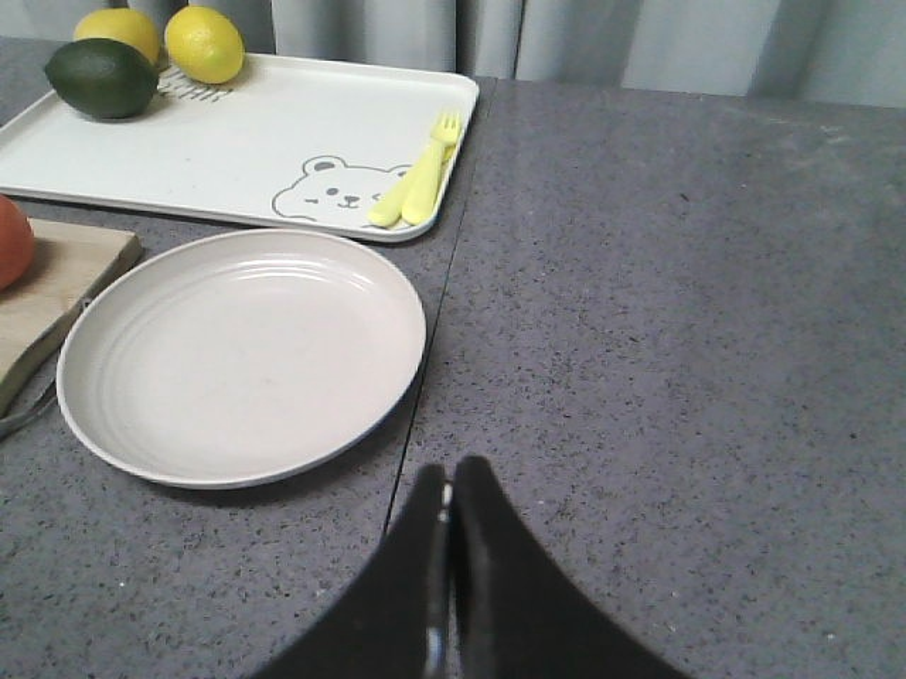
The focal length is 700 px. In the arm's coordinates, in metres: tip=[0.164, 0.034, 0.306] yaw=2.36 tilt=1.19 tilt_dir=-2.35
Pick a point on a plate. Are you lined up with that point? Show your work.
Plate: pixel (249, 352)
Where the gripper would land if lowered straight down: below the image
Offset right in the image ~ -0.129 m
Offset up in the image ~ 0.232 m
Image right, in the arm's axes = (cos(yaw), sin(yaw)) = (cos(2.36), sin(2.36)) = (-0.710, 0.704)
Image up, in the arm's axes = (-sin(yaw), cos(yaw)) = (-0.704, -0.710)
Move = offset right * image right + offset up * image up = -0.129 * (-0.710, 0.704) + 0.232 * (-0.704, -0.710) = (-0.072, -0.256) m
Goal = tip + move = (0.164, 0.034) + (-0.072, -0.256) = (0.092, -0.222) m
Distance to move = sqrt((-0.072)**2 + (-0.256)**2) = 0.266 m
Lined up (within 0.02 m)? 0.266 >= 0.02, so no
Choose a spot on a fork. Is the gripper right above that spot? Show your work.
Fork: pixel (419, 201)
Where the gripper would land if lowered straight down: below the image
Offset right in the image ~ -0.030 m
Offset up in the image ~ 0.378 m
Image right, in the arm's axes = (cos(yaw), sin(yaw)) = (cos(2.36), sin(2.36)) = (-0.710, 0.704)
Image up, in the arm's axes = (-sin(yaw), cos(yaw)) = (-0.704, -0.710)
Move = offset right * image right + offset up * image up = -0.030 * (-0.710, 0.704) + 0.378 * (-0.704, -0.710) = (-0.245, -0.289) m
Goal = tip + move = (0.164, 0.034) + (-0.245, -0.289) = (-0.081, -0.255) m
Distance to move = sqrt((-0.245)**2 + (-0.289)**2) = 0.379 m
Lined up (within 0.02 m)? 0.379 >= 0.02, so no
